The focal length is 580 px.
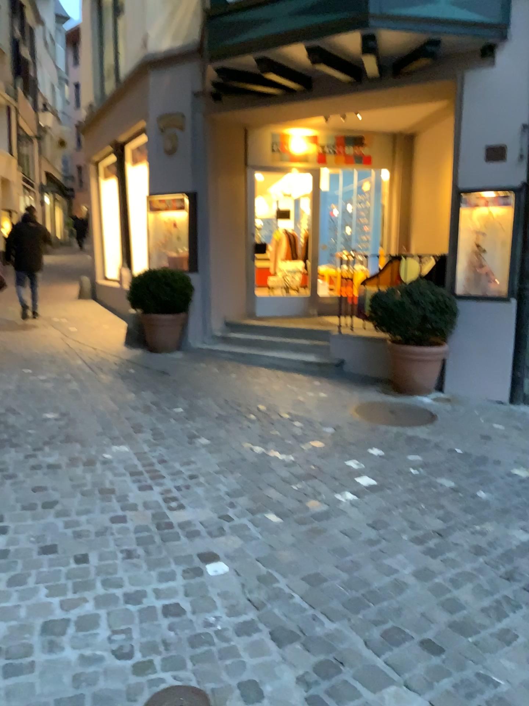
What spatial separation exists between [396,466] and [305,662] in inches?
75.1

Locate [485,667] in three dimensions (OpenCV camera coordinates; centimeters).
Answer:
(72, 104, 189)

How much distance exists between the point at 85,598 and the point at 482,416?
3.58 meters

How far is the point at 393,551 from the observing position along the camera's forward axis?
2.60 meters

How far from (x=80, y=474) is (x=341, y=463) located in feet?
5.15

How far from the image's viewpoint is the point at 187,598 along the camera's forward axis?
2.19 meters

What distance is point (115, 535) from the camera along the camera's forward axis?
266cm

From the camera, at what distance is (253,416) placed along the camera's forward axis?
4.52 meters

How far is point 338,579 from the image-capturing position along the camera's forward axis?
2.36 meters

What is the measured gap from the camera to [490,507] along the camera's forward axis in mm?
3094

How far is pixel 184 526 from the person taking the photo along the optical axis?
277cm

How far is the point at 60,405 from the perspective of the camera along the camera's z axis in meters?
4.62

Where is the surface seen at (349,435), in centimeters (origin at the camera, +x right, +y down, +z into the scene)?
(62, 65, 418)

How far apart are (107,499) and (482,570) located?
6.01ft

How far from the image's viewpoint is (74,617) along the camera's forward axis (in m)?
2.05

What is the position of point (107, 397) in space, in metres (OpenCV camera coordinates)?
(-1.31, 0.44, 4.90)

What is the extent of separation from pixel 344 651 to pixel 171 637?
59 cm
